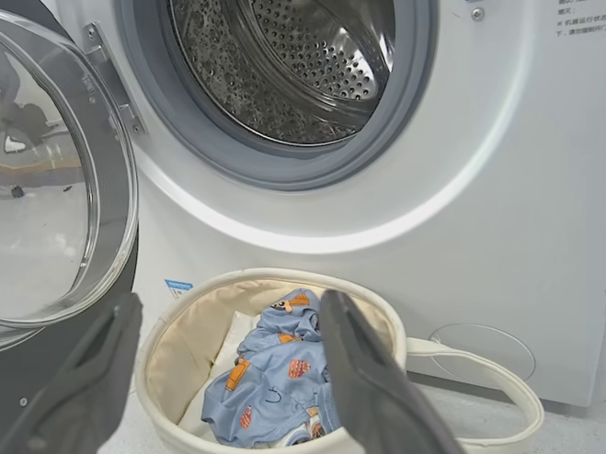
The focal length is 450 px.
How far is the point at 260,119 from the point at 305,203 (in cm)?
23.9

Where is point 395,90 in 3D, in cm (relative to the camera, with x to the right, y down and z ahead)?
(7.4, -11.2, 39.0)

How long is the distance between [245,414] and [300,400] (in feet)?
0.18

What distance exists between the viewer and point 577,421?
0.53 meters

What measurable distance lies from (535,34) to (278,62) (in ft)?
1.57

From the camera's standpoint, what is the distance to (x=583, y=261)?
0.40 meters

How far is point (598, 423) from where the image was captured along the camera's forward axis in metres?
0.52

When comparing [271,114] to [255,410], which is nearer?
[255,410]

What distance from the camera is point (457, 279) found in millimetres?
467

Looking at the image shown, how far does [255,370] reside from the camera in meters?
0.44

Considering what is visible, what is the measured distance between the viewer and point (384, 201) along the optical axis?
465 mm

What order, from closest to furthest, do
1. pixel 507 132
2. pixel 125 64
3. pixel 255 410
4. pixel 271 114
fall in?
pixel 507 132 → pixel 255 410 → pixel 125 64 → pixel 271 114

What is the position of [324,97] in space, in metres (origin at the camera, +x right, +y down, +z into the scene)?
(0.031, -0.208, 0.749)

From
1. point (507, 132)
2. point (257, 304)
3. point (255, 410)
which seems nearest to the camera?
point (507, 132)

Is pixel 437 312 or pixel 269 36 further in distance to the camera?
pixel 269 36

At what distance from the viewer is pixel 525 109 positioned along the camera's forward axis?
1.140 feet

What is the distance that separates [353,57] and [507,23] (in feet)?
1.32

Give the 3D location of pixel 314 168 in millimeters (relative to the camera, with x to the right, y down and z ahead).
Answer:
(11, -61, 481)

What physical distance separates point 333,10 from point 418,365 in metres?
0.50

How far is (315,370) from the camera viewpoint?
421 mm

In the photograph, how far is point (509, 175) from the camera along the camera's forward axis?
382 mm

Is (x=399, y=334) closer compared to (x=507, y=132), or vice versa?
(x=507, y=132)

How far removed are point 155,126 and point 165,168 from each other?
0.192 ft
